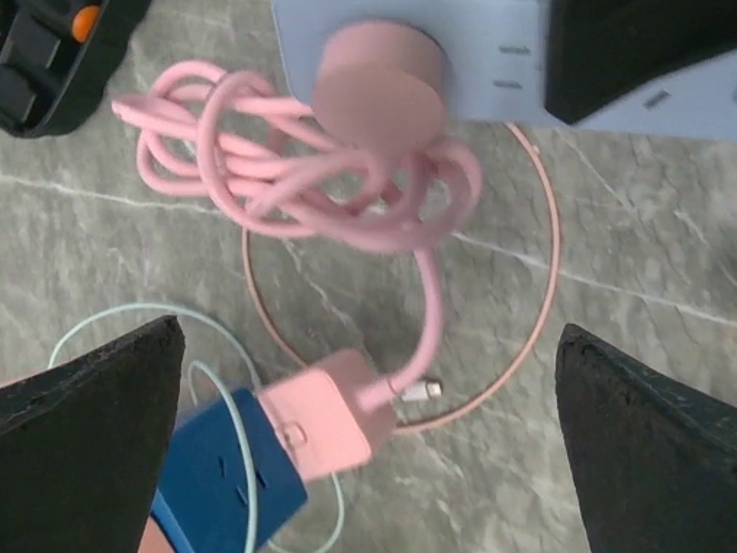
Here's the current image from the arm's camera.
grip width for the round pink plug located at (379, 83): 3.4 centimeters.
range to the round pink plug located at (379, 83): 15.8 centimeters.
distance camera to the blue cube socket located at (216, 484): 24.3 centimeters.
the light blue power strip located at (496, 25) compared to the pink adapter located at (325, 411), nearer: The light blue power strip.
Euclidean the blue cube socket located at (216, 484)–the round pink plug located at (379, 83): 17.0 centimeters.
